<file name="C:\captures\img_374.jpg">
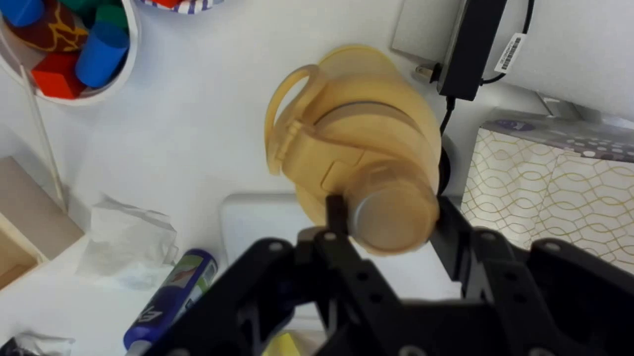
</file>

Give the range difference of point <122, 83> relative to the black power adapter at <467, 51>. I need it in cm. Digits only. 5.4
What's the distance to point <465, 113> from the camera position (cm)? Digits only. 38.5
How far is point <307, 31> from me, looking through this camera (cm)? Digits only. 36.9
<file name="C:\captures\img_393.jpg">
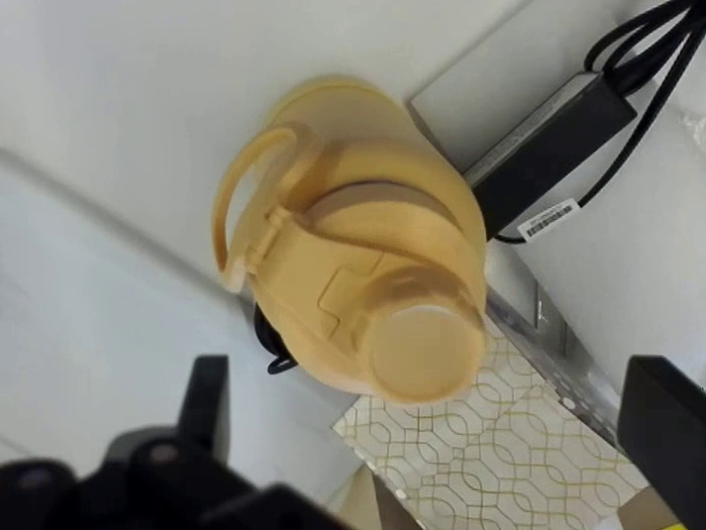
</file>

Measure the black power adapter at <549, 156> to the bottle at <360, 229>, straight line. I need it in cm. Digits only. 19.9
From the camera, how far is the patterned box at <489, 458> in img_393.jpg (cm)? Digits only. 38.6
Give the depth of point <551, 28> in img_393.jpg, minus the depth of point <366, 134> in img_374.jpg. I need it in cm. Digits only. 27.0
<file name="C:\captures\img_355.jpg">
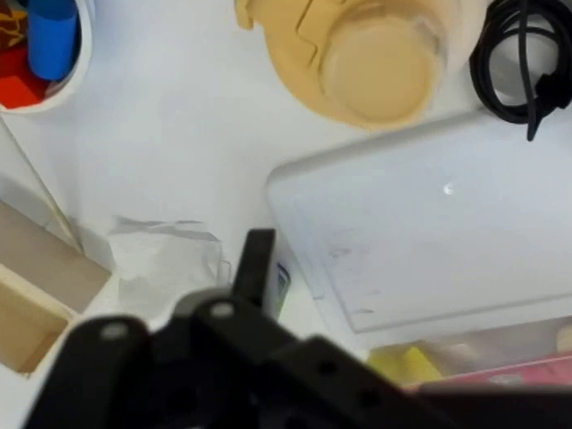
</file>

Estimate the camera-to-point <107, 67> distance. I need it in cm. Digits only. 50.0
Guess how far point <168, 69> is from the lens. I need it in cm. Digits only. 48.8
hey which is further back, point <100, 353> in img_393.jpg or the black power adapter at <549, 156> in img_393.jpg point <100, 353> in img_393.jpg
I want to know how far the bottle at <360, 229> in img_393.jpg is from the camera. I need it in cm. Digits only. 22.5
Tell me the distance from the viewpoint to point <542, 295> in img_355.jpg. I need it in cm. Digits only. 52.1
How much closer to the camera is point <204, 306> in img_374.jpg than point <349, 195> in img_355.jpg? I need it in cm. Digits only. 41.7
